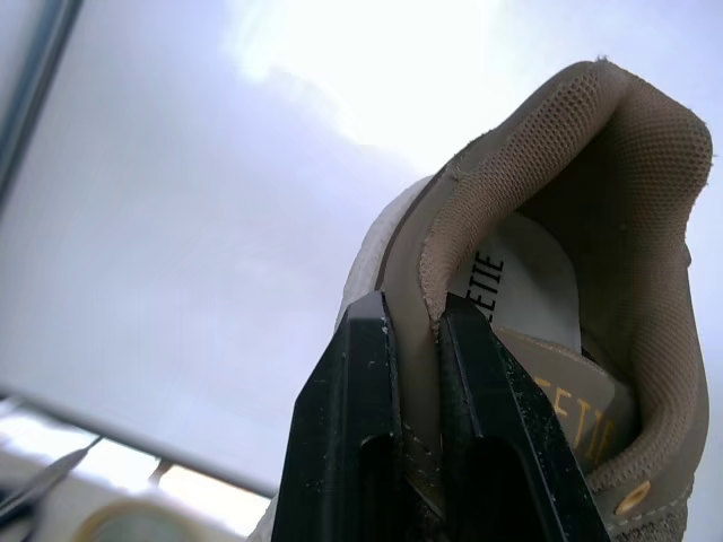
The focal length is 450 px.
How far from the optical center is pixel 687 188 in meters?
0.093

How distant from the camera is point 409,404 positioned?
75 mm

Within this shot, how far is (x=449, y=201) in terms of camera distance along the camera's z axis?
0.303 feet

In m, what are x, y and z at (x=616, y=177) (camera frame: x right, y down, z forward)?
(0.058, -0.021, 0.101)

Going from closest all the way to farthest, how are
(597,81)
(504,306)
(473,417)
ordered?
(473,417) < (597,81) < (504,306)

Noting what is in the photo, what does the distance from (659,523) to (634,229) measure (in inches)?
2.46

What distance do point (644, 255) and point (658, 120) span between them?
0.107 feet

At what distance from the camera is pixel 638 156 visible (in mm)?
94

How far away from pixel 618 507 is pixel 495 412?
3.6 centimetres

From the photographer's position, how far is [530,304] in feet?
0.426

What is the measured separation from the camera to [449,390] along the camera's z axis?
70 millimetres

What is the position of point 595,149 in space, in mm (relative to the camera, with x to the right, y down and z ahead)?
(52, -27, 100)

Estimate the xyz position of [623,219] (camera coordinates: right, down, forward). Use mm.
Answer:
(63, -12, 107)

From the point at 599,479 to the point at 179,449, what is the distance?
2.357 ft

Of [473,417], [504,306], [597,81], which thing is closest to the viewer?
[473,417]

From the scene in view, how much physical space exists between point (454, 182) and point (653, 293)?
57 mm

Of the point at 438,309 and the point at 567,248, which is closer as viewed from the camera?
the point at 438,309

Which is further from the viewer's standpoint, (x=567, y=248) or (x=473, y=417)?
(x=567, y=248)

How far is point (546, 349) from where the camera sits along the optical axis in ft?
0.358

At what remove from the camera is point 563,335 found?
0.129 meters

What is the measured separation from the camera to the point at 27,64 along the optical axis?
604mm

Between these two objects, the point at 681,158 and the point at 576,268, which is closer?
the point at 681,158
